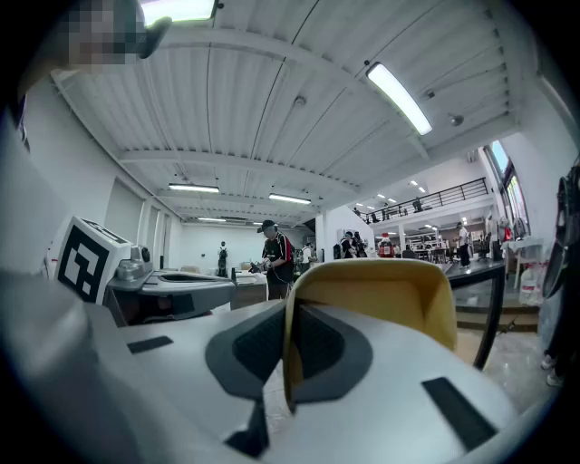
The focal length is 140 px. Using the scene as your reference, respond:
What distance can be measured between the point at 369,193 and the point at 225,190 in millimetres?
3725

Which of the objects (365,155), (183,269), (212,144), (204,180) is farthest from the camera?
(183,269)

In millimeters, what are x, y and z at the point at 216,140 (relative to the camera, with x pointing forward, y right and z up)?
(1728, -1172, 1415)

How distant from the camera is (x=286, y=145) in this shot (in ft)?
6.542

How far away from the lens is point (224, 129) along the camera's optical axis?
1.556 m

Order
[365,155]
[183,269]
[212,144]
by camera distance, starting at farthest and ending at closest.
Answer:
[183,269] → [365,155] → [212,144]

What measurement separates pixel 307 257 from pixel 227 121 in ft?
12.979

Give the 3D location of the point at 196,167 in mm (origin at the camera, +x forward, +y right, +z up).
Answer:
(2253, -1905, 1279)

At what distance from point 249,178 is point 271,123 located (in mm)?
1538

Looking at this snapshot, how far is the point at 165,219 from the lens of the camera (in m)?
3.946

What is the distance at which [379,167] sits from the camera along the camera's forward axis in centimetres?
242.2

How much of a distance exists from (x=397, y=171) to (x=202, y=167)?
4.002m

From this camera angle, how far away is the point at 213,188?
2.658 metres

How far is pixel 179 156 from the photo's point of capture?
1.769 metres

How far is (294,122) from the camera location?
5.116 feet

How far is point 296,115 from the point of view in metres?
1.443

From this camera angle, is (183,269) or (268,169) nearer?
(268,169)

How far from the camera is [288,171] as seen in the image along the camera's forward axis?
100.99 inches

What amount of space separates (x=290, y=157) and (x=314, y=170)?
2.130 ft

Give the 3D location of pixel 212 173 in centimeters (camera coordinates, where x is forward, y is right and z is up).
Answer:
(254.9, -169.0, 123.3)

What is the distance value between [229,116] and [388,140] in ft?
7.761

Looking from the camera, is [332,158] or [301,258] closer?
[332,158]
